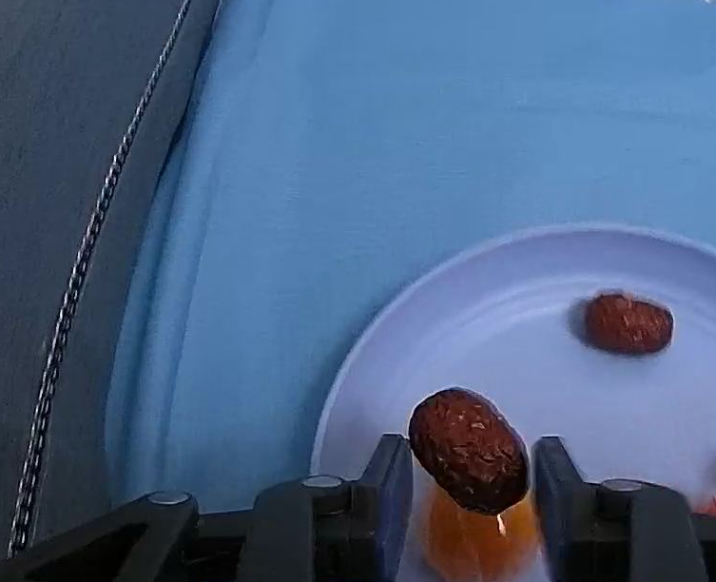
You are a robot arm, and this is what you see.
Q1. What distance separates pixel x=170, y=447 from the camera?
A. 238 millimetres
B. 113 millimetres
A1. A.

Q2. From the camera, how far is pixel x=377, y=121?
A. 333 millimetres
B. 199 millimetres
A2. A.

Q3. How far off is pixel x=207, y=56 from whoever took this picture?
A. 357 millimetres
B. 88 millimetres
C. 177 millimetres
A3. A.

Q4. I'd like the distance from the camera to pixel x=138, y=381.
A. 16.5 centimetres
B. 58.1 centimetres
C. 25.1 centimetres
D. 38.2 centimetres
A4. C.

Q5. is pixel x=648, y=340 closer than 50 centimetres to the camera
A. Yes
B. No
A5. A.

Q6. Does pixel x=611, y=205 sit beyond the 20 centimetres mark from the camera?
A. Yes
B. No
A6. A.

